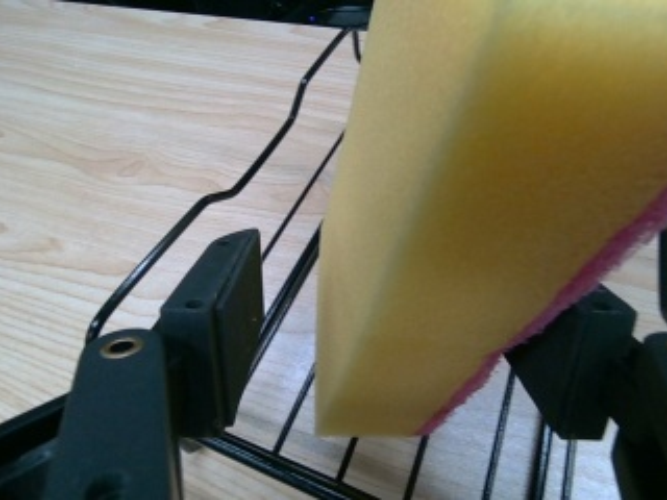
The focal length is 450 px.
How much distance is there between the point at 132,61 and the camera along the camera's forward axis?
13.09 inches

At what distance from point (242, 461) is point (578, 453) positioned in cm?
10.7

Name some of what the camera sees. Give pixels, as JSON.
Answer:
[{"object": "sponge", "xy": [524, 188]}]

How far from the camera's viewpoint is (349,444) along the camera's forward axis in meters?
0.151

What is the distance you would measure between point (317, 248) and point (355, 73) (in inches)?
5.81

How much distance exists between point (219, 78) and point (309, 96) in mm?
69

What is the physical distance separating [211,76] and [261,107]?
0.187ft

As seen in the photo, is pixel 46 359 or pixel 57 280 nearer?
pixel 46 359

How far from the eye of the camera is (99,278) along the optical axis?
0.678 feet

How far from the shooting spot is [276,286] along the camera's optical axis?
195mm

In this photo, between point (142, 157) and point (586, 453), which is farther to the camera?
point (142, 157)

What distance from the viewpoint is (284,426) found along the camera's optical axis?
0.157m

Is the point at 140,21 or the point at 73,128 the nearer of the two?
the point at 73,128

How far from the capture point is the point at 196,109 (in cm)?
28.5

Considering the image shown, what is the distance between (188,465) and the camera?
0.498 ft

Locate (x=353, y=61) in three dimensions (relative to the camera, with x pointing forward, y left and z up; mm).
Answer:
(306, -14, 128)

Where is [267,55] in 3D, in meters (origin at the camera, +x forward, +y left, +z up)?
(0.321, 0.046, 0.138)

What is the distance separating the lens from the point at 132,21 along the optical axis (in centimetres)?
37.4
